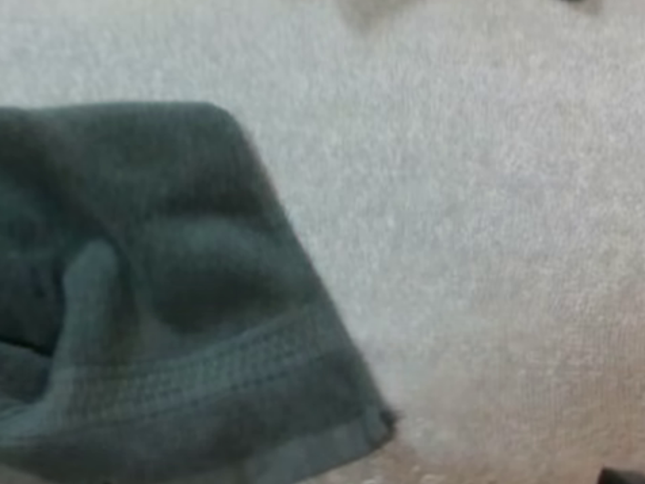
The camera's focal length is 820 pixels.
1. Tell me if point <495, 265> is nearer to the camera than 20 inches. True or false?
true
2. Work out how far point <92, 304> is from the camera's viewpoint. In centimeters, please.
Somewhere near 40.5 centimeters.
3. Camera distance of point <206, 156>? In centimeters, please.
Around 40.8 centimeters.
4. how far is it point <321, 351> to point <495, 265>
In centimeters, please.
The distance is about 9.3 centimeters.
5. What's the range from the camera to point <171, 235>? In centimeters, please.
Roughly 41.2 centimeters from the viewpoint.
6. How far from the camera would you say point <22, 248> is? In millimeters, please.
407 millimeters.
